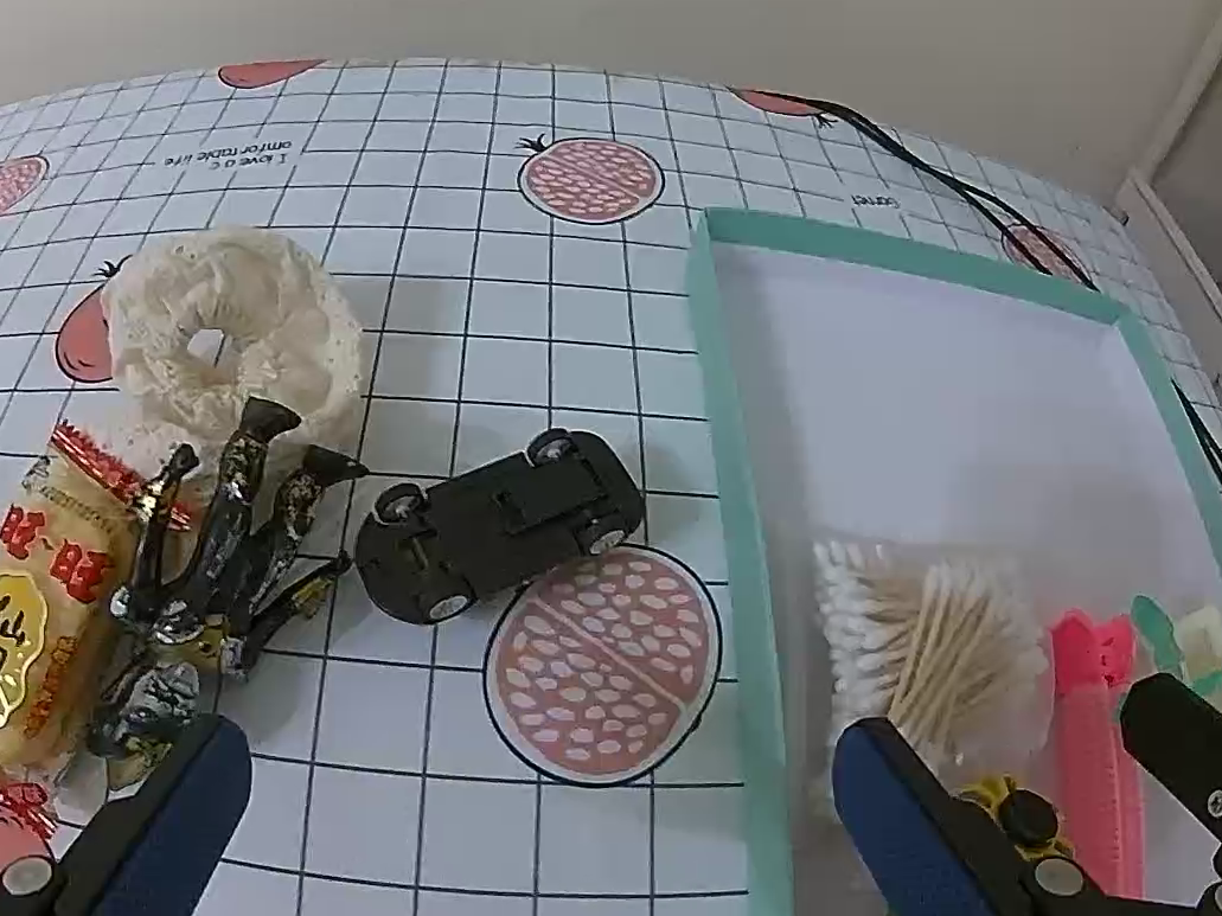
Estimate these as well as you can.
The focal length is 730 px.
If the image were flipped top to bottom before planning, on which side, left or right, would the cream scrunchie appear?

Left.

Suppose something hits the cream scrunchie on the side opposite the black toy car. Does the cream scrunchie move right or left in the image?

Right.

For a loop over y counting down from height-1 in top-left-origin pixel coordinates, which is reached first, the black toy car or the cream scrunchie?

The black toy car.

